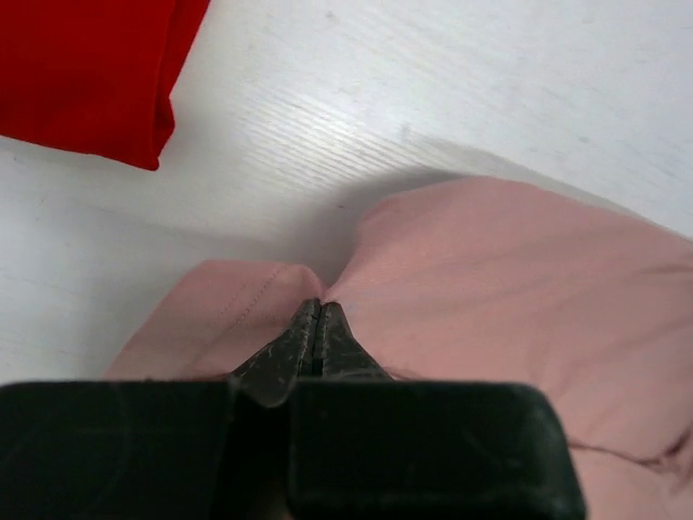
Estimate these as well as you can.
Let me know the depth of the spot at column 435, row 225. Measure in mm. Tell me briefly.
The depth is 227 mm.
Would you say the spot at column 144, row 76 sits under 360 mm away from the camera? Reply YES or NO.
YES.
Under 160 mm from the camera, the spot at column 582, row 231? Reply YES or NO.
NO.
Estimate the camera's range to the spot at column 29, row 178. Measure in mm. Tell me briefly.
The spot at column 29, row 178 sits about 186 mm away.
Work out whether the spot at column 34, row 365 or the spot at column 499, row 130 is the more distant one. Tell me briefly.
That's the spot at column 499, row 130.
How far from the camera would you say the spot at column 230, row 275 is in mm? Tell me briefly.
Approximately 211 mm.
